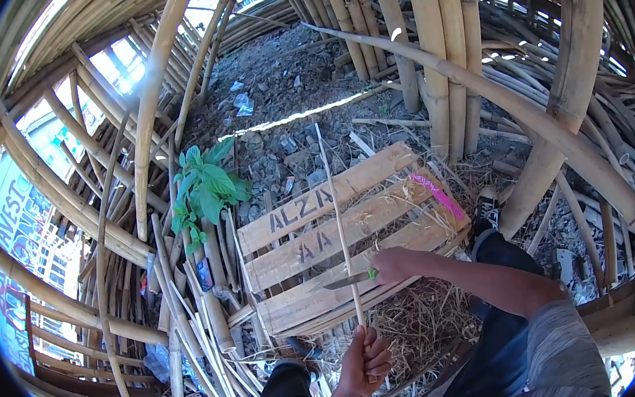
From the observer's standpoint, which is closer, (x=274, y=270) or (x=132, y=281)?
(x=274, y=270)

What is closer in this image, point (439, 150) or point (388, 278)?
point (388, 278)

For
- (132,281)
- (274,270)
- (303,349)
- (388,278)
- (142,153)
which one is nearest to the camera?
(388,278)

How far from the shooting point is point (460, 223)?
515mm

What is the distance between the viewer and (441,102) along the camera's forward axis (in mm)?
715

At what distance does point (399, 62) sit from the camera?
3.368 feet

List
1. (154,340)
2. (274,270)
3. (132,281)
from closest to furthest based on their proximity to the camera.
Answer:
(274,270)
(154,340)
(132,281)

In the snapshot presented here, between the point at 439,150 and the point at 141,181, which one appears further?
the point at 439,150

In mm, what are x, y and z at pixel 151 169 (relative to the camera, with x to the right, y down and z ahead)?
(-1428, -228, 1634)

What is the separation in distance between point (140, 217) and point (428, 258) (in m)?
1.259

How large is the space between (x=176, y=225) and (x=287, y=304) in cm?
93.2

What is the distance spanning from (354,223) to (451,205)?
0.262 m

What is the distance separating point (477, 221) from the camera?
0.678 m

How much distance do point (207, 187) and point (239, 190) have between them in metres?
0.191

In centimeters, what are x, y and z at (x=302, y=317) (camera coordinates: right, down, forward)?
(-4.0, 29.3, 52.7)

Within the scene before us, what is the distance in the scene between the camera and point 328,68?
1.816 meters

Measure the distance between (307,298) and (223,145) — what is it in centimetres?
92.6

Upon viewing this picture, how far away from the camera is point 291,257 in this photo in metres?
0.612

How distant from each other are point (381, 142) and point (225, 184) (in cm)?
86.4

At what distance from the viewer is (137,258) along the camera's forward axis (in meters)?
1.070

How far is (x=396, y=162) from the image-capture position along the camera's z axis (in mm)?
662

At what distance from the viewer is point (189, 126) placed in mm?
2157

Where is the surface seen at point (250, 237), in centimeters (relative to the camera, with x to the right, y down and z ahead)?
(-20.1, 11.7, 68.1)
